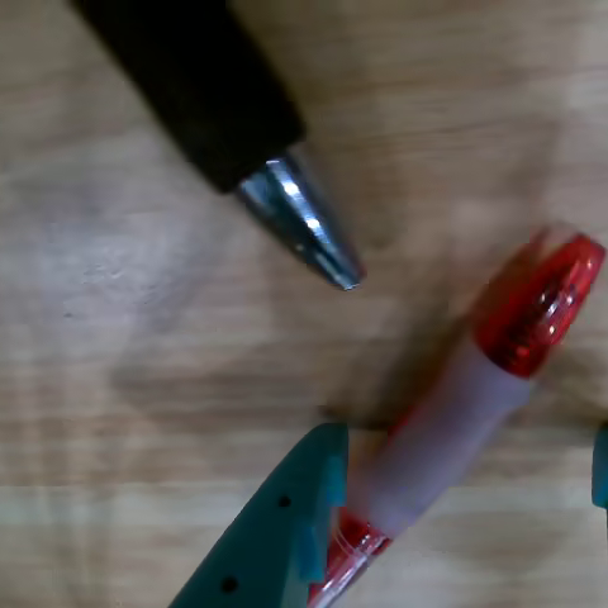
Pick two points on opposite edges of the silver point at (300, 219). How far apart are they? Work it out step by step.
Real span ≈ 3.4 cm
Edges: (260, 170), (355, 286)
Apparent span = √((355 − 260)² + (286 − 170)²) = 150 px
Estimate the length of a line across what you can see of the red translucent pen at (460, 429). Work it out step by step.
Real span ≈ 1.9 cm
Edges: (420, 400), (483, 446)
Apparent span = √((483 − 420)² + (446 − 400)²) = 78 px
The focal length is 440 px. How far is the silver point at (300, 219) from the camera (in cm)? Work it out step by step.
Depth = focal length × real span / apparent span = 440 × 3.4 / 150 = 10.0 cm
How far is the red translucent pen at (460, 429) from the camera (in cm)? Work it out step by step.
Depth = focal length × real span / apparent span = 440 × 1.9 / 78 = 10.7 cm
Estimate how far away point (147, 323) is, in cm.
12.3
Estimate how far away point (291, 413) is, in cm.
12.7
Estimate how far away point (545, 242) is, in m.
0.104
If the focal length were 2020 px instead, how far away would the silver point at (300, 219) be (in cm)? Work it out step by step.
Depth = focal length × real span / apparent span = 2020 × 3.4 / 150 = 45.8 cm
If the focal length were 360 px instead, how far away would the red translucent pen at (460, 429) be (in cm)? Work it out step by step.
Depth = focal length × real span / apparent span = 360 × 1.9 / 78 = 8.8 cm
